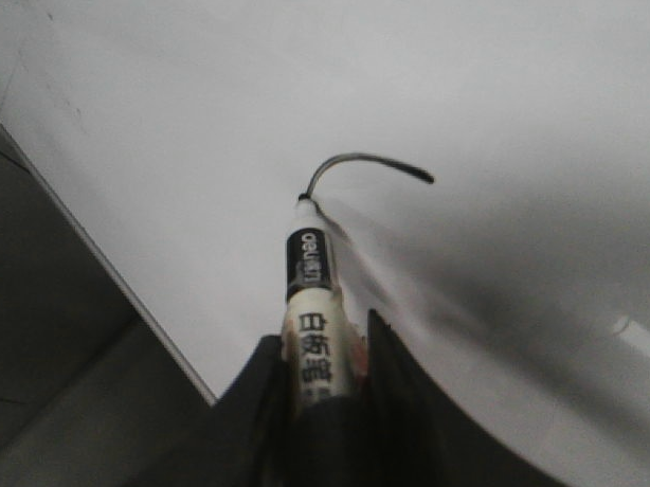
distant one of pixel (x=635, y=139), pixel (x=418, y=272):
Pixel (x=418, y=272).
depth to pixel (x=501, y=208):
12.8 cm.
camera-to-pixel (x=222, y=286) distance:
28.7 cm.
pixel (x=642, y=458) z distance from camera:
12.6 cm.
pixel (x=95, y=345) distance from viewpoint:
122.6 cm.
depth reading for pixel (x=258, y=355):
10.2 cm.
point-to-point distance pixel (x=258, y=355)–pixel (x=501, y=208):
6.9 cm.
